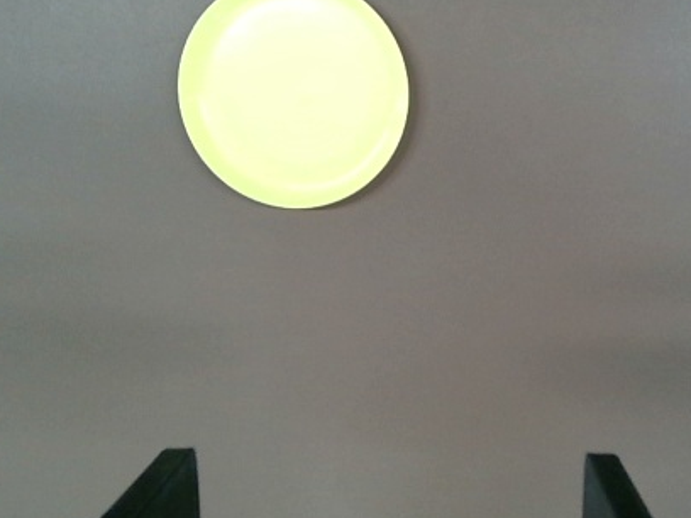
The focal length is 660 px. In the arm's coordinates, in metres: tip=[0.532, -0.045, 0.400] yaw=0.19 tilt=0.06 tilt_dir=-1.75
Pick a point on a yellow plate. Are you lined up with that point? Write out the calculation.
Yellow plate: at (292, 77)
Where the gripper would land: (433, 221)
Gap right in the picture ≈ -0.114 m
Gap up in the picture ≈ 0.121 m
Picture right, in the arm's axes = (cos(yaw), sin(yaw)) = (cos(0.19), sin(0.19)) = (0.982, 0.189)
Picture up, in the arm's axes = (-sin(yaw), cos(yaw)) = (-0.189, 0.982)
Move = gap right · picture right + gap up · picture up = -0.114 · (0.982, 0.189) + 0.121 · (-0.189, 0.982) = (-0.135, 0.097) m
New position = tip + move = (0.532, -0.045) + (-0.135, 0.097) = (0.397, 0.052) m
Distance to move = √((-0.135)² + 0.097²) = 0.166 m
Lined up (within 0.02 m)? 0.166 ≥ 0.02, so no
